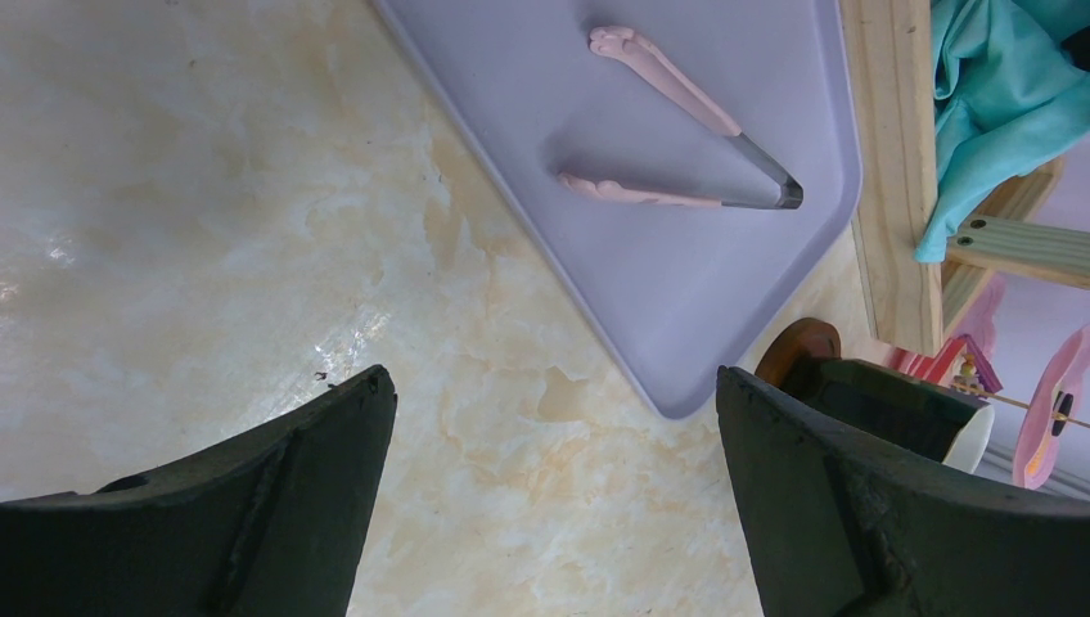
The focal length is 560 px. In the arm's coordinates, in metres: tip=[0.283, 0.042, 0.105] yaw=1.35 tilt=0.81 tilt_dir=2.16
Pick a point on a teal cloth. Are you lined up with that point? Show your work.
Teal cloth: at (1012, 90)
Where the gripper would land if lowered straight down: (416, 298)
Offset right in the picture ≈ 0.353 m
Offset up in the picture ≈ 0.088 m
Picture right, in the arm's axes = (cos(yaw), sin(yaw)) = (cos(1.35), sin(1.35)) = (0.219, 0.976)
Picture up, in the arm's axes = (-sin(yaw), cos(yaw)) = (-0.976, 0.219)
Move = offset right * picture right + offset up * picture up = 0.353 * (0.219, 0.976) + 0.088 * (-0.976, 0.219) = (-0.009, 0.364) m
Target = tip + move = (0.283, 0.042) + (-0.009, 0.364) = (0.274, 0.406) m
Length of the move = sqrt((-0.009)^2 + 0.364^2) = 0.364 m
Lined up (within 0.02 m)? 0.364 >= 0.02, so no
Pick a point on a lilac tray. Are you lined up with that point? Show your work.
Lilac tray: at (683, 275)
Where the gripper would land if lowered straight down: (416, 298)
Offset right in the picture ≈ 0.156 m
Offset up in the picture ≈ -0.014 m (measured parallel to the ground, though from here the point appears above the landing spot)
Picture right, in the arm's axes = (cos(yaw), sin(yaw)) = (cos(1.35), sin(1.35)) = (0.219, 0.976)
Picture up, in the arm's axes = (-sin(yaw), cos(yaw)) = (-0.976, 0.219)
Move = offset right * picture right + offset up * picture up = 0.156 * (0.219, 0.976) + (-0.014) * (-0.976, 0.219) = (0.048, 0.149) m
Target = tip + move = (0.283, 0.042) + (0.048, 0.149) = (0.331, 0.191) m
Length of the move = sqrt(0.048^2 + 0.149^2) = 0.157 m
Lined up (within 0.02 m)? 0.157 >= 0.02, so no
